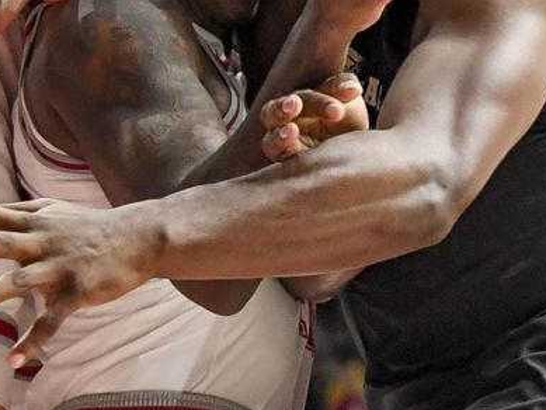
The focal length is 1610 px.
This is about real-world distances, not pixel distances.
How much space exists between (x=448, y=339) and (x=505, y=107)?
1.89ft

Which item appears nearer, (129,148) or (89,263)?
(89,263)

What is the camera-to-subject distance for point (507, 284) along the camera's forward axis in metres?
2.75

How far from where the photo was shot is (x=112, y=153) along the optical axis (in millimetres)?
2612

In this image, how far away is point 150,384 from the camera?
287 centimetres

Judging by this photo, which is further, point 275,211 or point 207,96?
point 207,96

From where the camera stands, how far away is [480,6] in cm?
249

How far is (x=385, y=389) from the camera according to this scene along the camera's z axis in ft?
9.88

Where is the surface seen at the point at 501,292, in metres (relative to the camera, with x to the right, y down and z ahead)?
(0.39, 0.15, 2.76)

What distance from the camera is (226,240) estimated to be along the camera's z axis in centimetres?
217

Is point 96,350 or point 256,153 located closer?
point 256,153

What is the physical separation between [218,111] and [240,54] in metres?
0.55

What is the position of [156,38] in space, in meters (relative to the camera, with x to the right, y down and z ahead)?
(-0.20, -0.28, 2.71)

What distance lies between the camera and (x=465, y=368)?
282cm

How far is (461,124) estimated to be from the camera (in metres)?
2.35

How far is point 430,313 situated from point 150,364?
51 cm

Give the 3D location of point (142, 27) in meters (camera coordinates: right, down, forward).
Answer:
(-0.22, -0.30, 2.73)

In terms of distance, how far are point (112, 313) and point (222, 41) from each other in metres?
0.61

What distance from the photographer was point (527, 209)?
274 centimetres

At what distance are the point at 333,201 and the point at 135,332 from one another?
813mm

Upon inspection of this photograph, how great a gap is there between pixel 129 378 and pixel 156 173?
0.50m
